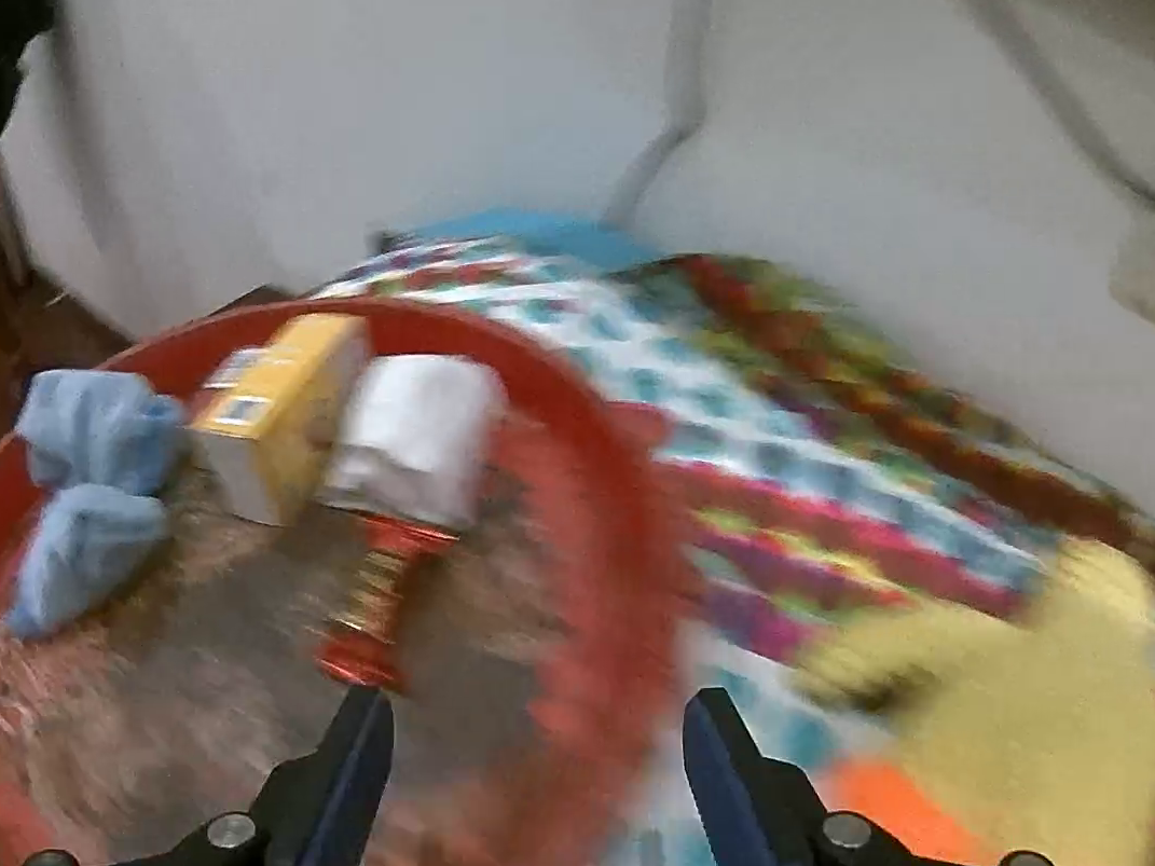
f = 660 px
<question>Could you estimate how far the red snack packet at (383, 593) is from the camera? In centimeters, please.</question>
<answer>22.7 centimeters or so.</answer>
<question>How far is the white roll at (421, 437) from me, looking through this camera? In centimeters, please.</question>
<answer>Looks like 23.8 centimeters.</answer>
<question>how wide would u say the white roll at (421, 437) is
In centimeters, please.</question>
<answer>It's about 5.8 centimeters across.</answer>
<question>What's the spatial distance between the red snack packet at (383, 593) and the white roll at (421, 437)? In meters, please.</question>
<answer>About 0.058 meters apart.</answer>
